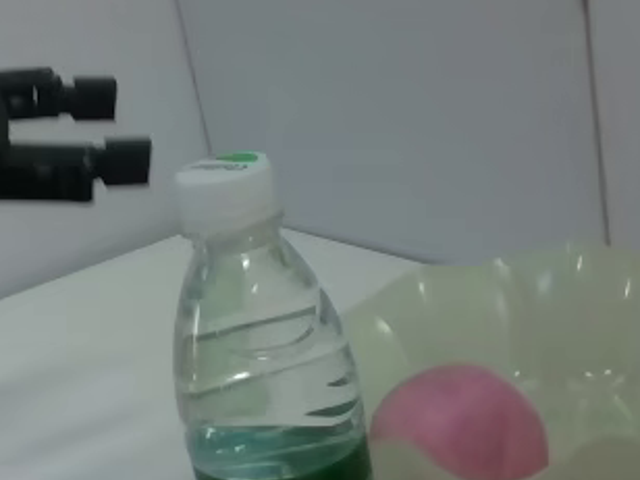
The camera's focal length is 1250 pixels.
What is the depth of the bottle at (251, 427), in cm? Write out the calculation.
Physical span ≈ 5.7 cm
Endpoints: (186, 441), (361, 406)
Span in the image = sqrt((361 - 186)^2 + (441 - 406)^2) = 178 px
Depth = focal length * physical span / span in the image = 1250 * 5.7 / 178 = 40.0 cm
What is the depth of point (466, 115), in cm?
70.4
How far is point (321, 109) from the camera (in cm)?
82.8
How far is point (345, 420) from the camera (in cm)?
39.7
